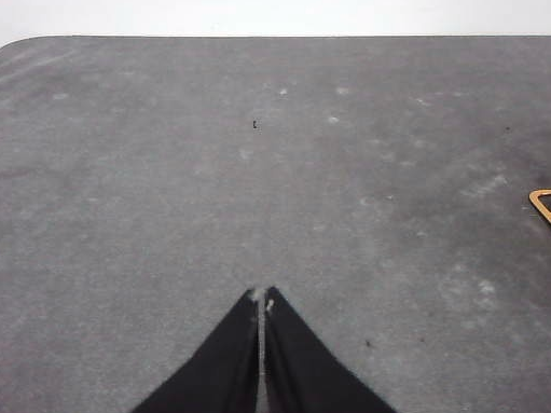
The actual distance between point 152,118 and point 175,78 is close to 4 inches.
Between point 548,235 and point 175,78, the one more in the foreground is point 548,235.
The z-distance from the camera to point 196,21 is 26 inches.
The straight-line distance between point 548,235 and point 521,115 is 7 inches.
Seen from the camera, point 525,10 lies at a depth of 26 inches.
